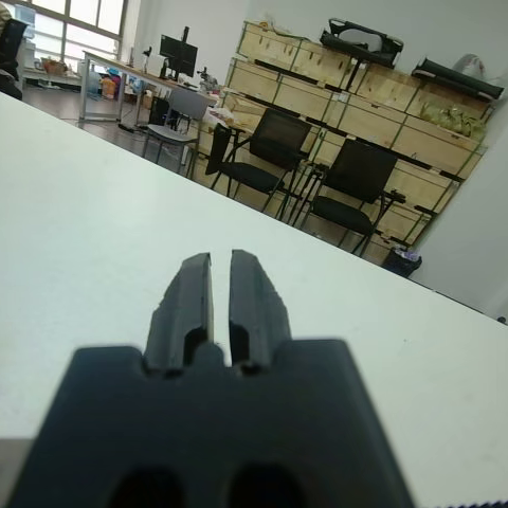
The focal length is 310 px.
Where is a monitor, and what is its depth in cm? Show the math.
Position in the image: (181, 53)
Endpoints: (160, 50), (195, 61)
Size in pixels = sqrt((195 - 160)**2 + (61 - 50)**2) = 37 px
Real size ~ 36.8 cm
Depth = focal length * real size / size in pixels = 310 * 36.8 / 37 = 308.3 cm
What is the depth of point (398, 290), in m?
0.553
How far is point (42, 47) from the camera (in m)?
3.622
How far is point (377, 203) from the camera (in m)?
2.227
